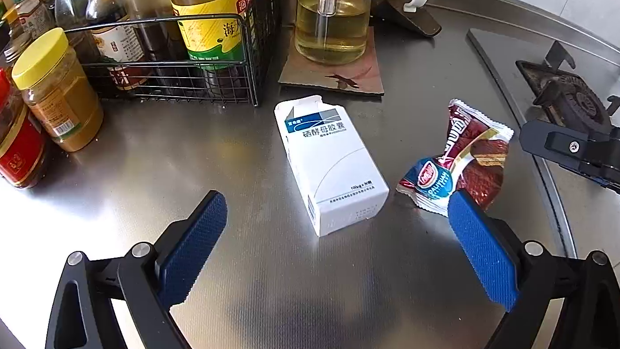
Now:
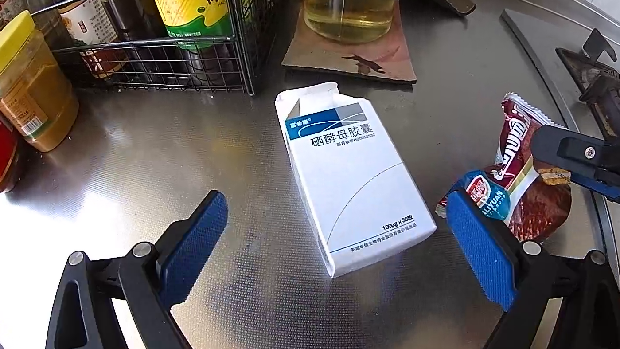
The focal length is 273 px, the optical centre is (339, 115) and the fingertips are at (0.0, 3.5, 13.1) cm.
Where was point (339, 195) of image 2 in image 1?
[322, 168]
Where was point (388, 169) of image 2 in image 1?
[355, 151]
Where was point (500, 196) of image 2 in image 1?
[445, 175]
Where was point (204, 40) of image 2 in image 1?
[221, 63]
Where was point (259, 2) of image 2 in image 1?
[261, 31]
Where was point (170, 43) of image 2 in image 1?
[191, 64]
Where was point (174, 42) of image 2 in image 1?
[195, 64]
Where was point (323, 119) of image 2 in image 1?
[310, 119]
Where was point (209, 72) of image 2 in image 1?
[223, 87]
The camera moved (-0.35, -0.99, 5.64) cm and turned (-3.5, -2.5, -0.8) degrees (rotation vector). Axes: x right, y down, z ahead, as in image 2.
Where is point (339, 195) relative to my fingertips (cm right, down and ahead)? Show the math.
In image 1: (322, 168)
Lens distortion: small
Without the rotation = (322, 168) rotated by (3.5, 2.5, 0.8) degrees = (333, 151)
Shift in y = 151 − 195 = -44 px
Pixels from centre = 151 − 115 = 36 px
Depth = (focal length × move down − pixels from centre × move ahead) ÷ shift = (273 × (-0.99) − 36 × 5.64) ÷ (-44) = (-270.27 − 203.04) ÷ (-44) = -473.31 ÷ (-44) = 10.8 cm
Right of the camera = (x − centre x) × depth ÷ focal length = (339 − 339) × 10.8 ÷ 273 = 0.0 cm
Down from the camera = (y − centre y) × depth ÷ focal length = (195 − 115) × 10.8 ÷ 273 = 3.2 cm
From the fingertips = (right, down, depth) − fingertips = (0.0, 3.2, 10.8) − (0.0, 3.5, 13.1) = (0.0, -0.3, -2.3) cm
If I closed now, would that point be between the fingertips? yes
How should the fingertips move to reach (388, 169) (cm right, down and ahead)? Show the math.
In image 1: (355, 151)
Lens distortion: small
Without the rotation = (355, 151) rotated by (3.5, 2.5, 0.8) degrees = (366, 135)
Shift in y = 135 − 169 = -34 px
Pixels from centre = 135 − 115 = 20 px
Depth = (focal length × move down − pixels from centre × move ahead) ÷ shift = (273 × (-0.99) − 20 × 5.64) ÷ (-34) = (-270.27 − 112.8) ÷ (-34) = -383.07 ÷ (-34) = 11.3 cm
Right of the camera = (x − centre x) × depth ÷ focal length = (388 − 339) × 11.3 ÷ 273 = 2.0 cm
Down from the camera = (y − centre y) × depth ÷ focal length = (169 − 115) × 11.3 ÷ 273 = 2.2 cm
From the fingertips = (right, down, depth) − fingertips = (2.0, 2.2, 11.3) − (0.0, 3.5, 13.1) = (2.0, -1.3, -1.8) cm
If I closed now, would that point be between the fingertips? maybe
